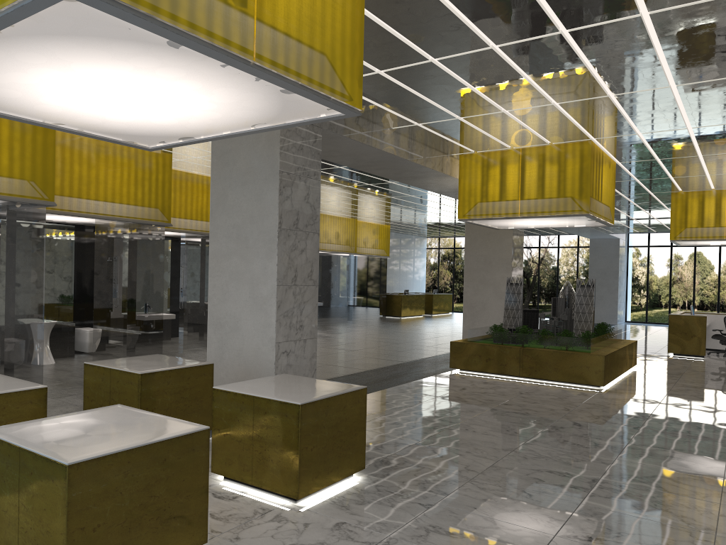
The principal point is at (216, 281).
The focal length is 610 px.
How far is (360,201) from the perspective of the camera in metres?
26.9

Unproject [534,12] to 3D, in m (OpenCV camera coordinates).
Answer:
(3.99, -3.36, 7.55)

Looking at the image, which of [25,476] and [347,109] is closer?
[25,476]

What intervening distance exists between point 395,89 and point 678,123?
21.9 ft

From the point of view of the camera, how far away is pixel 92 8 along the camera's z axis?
371 centimetres

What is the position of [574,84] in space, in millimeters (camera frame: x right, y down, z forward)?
(6105, -3342, 10279)

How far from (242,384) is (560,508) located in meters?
3.84

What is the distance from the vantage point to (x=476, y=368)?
53.4 feet

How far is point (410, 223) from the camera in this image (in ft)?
121

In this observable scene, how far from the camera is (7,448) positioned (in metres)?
4.89

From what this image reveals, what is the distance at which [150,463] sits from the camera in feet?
16.2

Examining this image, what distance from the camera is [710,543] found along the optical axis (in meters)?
5.96

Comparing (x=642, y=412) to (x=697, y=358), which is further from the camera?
(x=697, y=358)

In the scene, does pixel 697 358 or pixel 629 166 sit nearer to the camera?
pixel 629 166

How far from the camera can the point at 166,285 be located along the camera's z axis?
73.6 ft

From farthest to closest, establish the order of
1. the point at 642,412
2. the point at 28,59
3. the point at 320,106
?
the point at 642,412, the point at 320,106, the point at 28,59

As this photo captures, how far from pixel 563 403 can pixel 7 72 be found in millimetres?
12636

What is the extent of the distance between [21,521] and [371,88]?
9.10 m

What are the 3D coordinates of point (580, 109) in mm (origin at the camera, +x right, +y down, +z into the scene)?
(7081, -3336, 11739)

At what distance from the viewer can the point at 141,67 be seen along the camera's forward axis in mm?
4779

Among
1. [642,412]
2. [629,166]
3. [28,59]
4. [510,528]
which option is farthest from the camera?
[629,166]

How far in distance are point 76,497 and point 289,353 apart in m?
6.93

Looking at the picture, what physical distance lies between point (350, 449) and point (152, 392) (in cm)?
280
